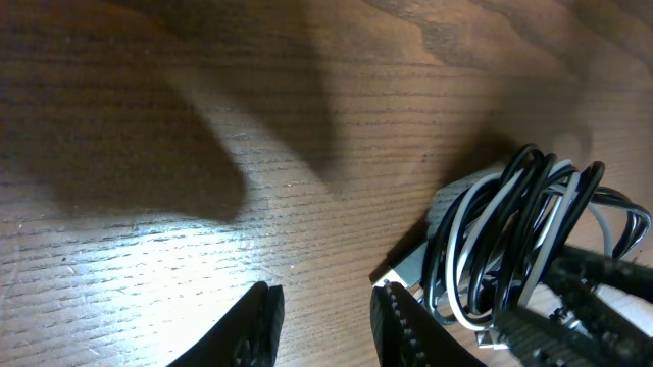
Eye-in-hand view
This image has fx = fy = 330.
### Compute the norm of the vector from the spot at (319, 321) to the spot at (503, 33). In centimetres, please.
About 14.3 centimeters, straight-line.

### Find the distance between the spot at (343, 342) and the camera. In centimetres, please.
Maybe 16.4 centimeters.

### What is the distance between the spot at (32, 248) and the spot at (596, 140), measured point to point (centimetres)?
Approximately 27.2 centimeters.

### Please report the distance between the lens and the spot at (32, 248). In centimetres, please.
I'd estimate 8.3 centimeters.

